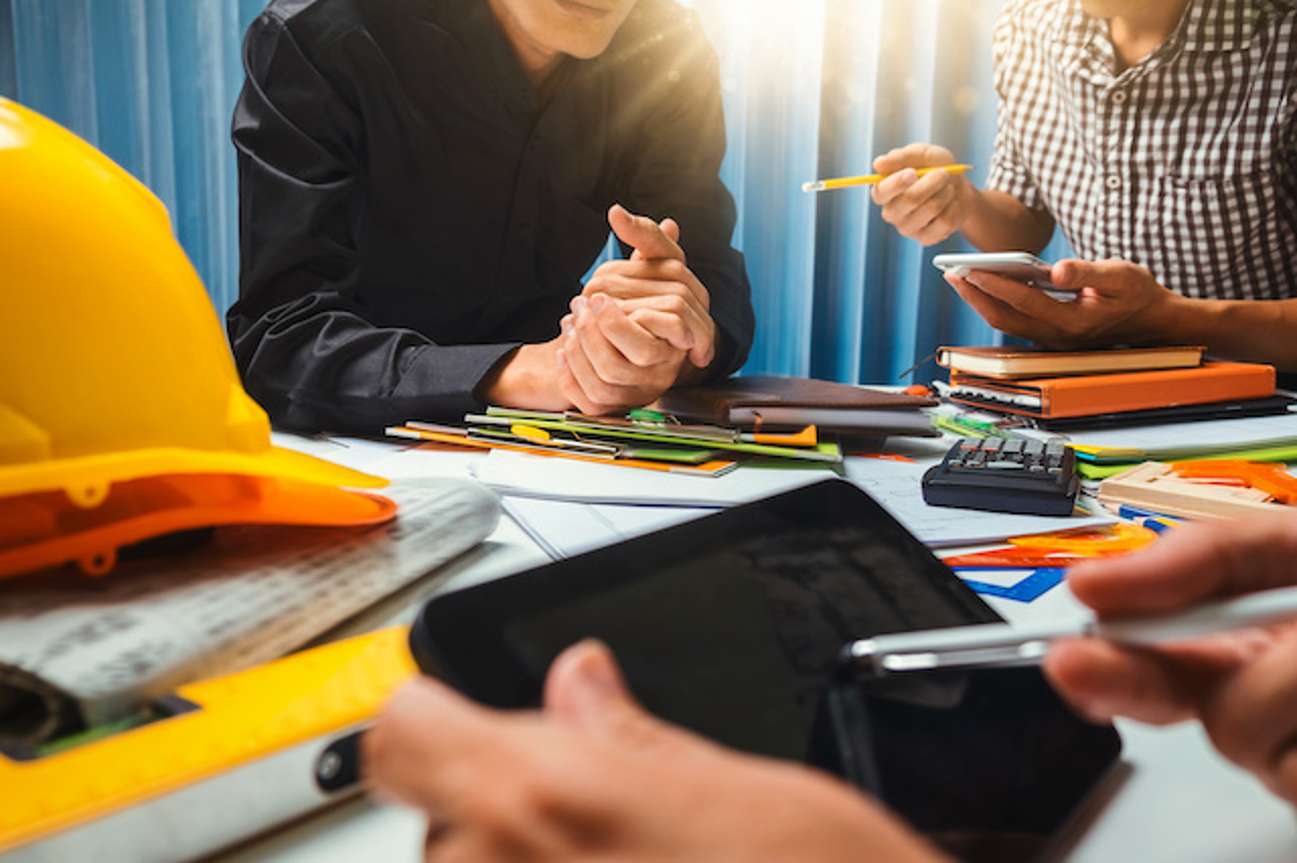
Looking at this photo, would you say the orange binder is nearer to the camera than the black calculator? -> No
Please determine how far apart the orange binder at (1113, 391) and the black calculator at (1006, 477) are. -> Roughly 26.3 cm
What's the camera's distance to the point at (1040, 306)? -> Roughly 109.1 cm
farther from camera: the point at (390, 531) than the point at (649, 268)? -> No
